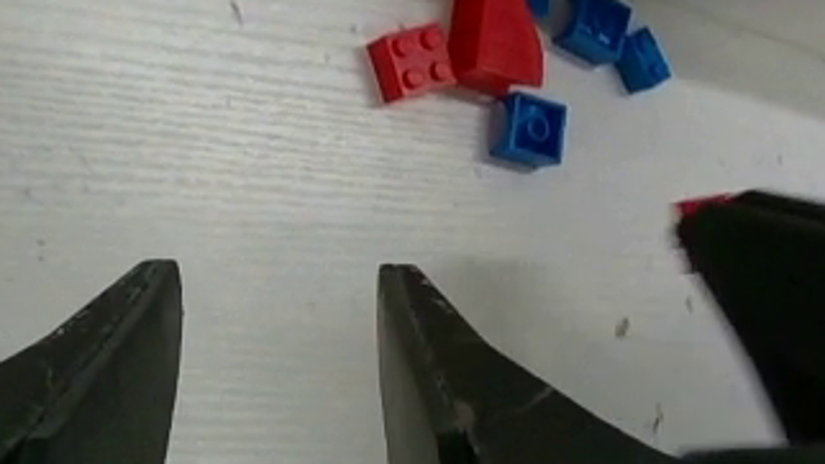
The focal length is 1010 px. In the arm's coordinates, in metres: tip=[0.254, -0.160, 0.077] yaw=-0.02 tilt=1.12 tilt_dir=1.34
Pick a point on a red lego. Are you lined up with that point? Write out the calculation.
Red lego: pixel (408, 60)
Where the gripper would land if it went straight down: (166, 310)
Offset right in the image ≈ 0.054 m
Offset up in the image ≈ 0.060 m
Image right, in the arm's axes = (cos(yaw), sin(yaw)) = (cos(-0.02), sin(-0.02)) = (1.000, -0.020)
Image up, in the arm's axes = (-sin(yaw), cos(yaw)) = (0.020, 1.000)
Move = offset right × image right + offset up × image up = 0.054 × (1.000, -0.020) + 0.060 × (0.020, 1.000) = (0.055, 0.059) m
New position = tip + move = (0.254, -0.160) + (0.055, 0.059) = (0.309, -0.101) m
Length of the move = √(0.055² + 0.059²) = 0.081 m
Lined up (within 0.02 m)? 0.081 ≥ 0.02, so no
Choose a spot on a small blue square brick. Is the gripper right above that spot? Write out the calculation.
Small blue square brick: pixel (534, 121)
Where the gripper would land if it went straight down: (166, 310)
Offset right in the image ≈ 0.091 m
Offset up in the image ≈ 0.049 m
Image right, in the arm's axes = (cos(yaw), sin(yaw)) = (cos(-0.02), sin(-0.02)) = (1.000, -0.020)
Image up, in the arm's axes = (-sin(yaw), cos(yaw)) = (0.020, 1.000)
Move = offset right × image right + offset up × image up = 0.091 × (1.000, -0.020) + 0.049 × (0.020, 1.000) = (0.092, 0.047) m
New position = tip + move = (0.254, -0.160) + (0.092, 0.047) = (0.346, -0.113) m
Length of the move = √(0.092² + 0.047²) = 0.103 m
Lined up (within 0.02 m)? 0.103 ≥ 0.02, so no
